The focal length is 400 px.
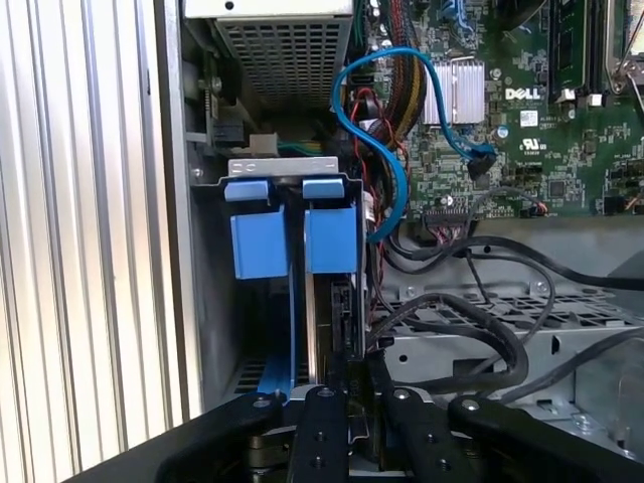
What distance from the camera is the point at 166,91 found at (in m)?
0.146

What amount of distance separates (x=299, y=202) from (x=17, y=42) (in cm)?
28.6

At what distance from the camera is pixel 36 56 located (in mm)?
298

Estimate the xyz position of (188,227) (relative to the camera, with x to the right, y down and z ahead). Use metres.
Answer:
(-0.050, -0.007, 0.151)

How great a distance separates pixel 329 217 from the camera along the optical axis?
161mm

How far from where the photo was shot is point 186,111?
154 mm

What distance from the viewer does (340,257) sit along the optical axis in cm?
16.3

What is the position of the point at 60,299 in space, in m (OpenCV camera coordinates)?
(-0.206, 0.041, 0.312)

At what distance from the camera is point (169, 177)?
14.9 centimetres

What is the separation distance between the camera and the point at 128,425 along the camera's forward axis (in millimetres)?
322

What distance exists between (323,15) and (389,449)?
0.478 ft

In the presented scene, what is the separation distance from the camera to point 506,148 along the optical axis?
0.298m

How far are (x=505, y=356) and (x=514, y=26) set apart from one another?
210 mm

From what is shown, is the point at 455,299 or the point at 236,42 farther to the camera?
the point at 455,299

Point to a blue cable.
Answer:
[401, 189]

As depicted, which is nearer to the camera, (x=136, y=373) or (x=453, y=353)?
(x=453, y=353)

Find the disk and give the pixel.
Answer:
(339, 302)

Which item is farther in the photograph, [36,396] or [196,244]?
[36,396]

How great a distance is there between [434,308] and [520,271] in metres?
0.093
